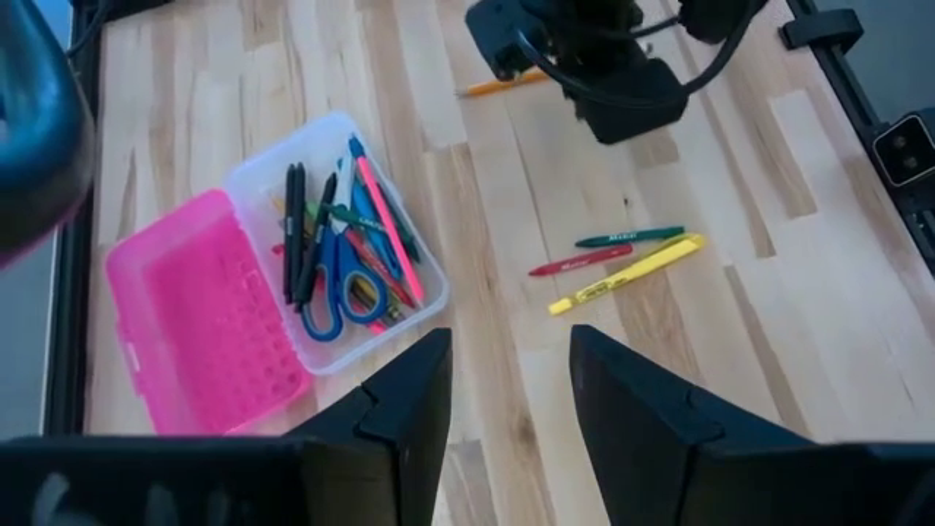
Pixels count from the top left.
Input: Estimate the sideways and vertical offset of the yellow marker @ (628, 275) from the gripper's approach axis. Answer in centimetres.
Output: right 12cm, down 8cm
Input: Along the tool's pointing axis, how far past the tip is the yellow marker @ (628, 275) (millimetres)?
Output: 263mm
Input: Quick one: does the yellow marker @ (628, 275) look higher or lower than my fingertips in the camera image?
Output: higher
